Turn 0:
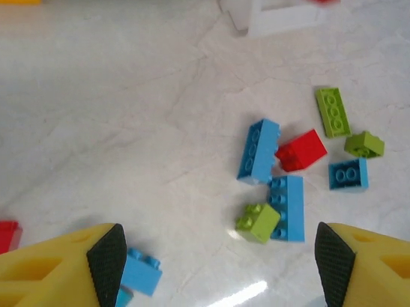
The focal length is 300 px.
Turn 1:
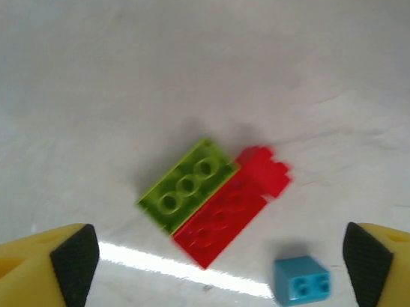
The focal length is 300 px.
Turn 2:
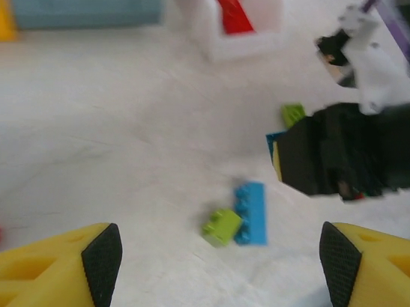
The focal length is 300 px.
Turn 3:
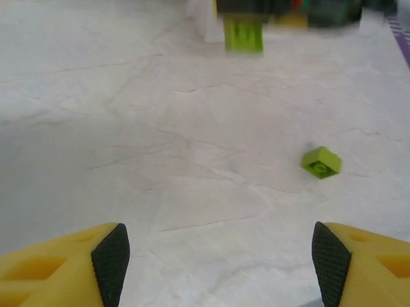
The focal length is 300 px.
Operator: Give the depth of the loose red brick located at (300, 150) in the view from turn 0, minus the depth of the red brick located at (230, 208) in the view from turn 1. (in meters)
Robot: 0.11
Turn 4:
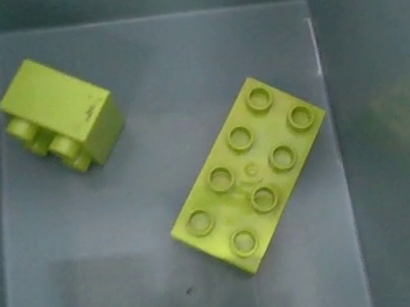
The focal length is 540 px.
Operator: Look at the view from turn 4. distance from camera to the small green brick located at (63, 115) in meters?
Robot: 0.17
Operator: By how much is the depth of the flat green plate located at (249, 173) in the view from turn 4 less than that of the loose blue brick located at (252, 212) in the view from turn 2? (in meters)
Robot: 0.11
